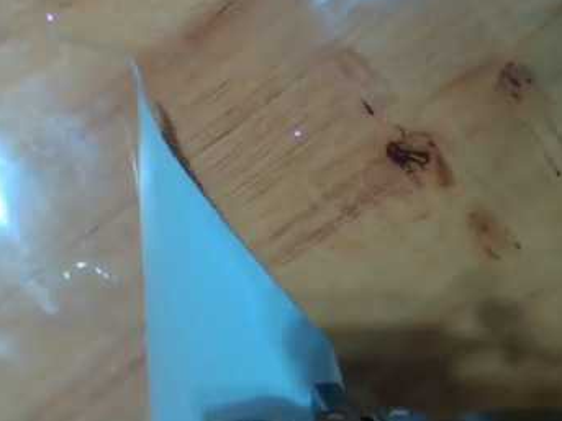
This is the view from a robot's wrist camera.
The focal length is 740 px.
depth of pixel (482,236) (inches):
23.2
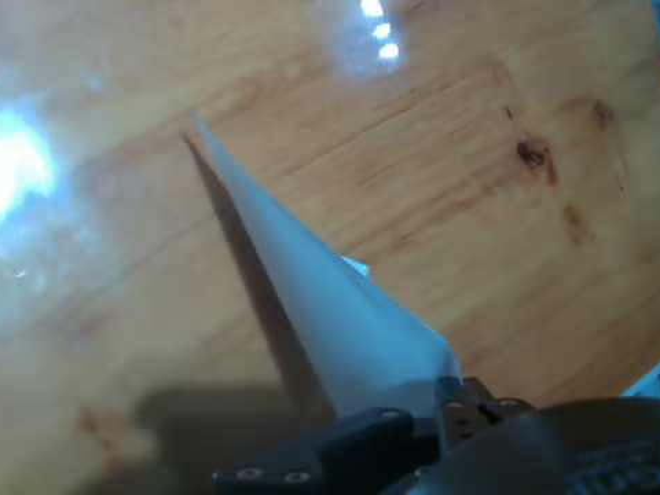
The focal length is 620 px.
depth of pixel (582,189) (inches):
24.5
